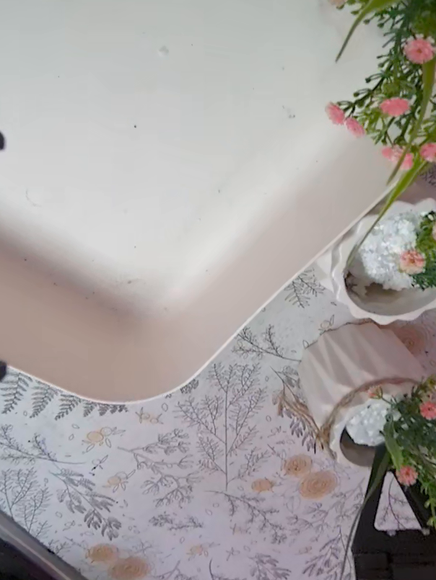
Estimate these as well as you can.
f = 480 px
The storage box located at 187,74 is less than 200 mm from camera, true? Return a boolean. false
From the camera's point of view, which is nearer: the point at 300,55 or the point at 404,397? the point at 300,55
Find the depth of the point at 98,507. ~465 mm
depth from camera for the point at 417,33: ~170 mm
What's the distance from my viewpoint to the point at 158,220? ~327 mm
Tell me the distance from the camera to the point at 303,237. ~289 mm
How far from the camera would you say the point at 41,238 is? ~325 mm
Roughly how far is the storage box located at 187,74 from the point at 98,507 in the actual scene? ~383 mm
